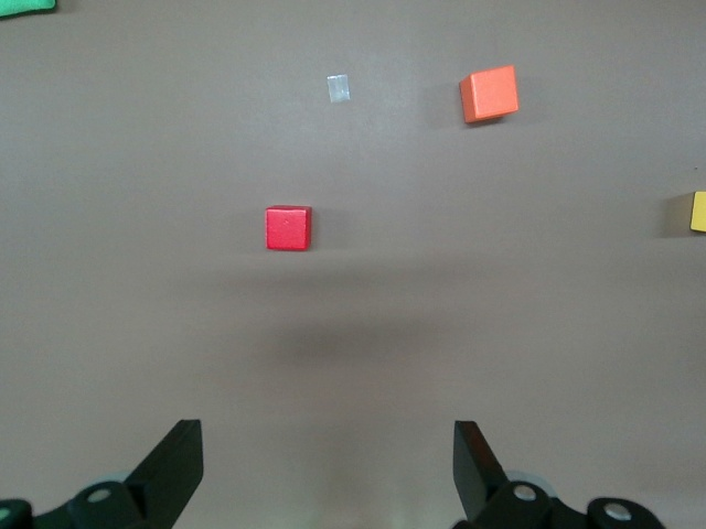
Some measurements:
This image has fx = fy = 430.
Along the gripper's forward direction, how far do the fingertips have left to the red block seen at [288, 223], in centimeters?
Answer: 34.5 cm.
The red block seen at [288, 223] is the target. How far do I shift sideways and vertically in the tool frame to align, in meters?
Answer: Left: 0.070 m, up: 0.086 m.
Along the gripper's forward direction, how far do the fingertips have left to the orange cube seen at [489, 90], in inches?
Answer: 13.1 in.
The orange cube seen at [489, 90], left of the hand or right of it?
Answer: Right.
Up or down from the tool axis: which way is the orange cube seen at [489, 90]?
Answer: Up.
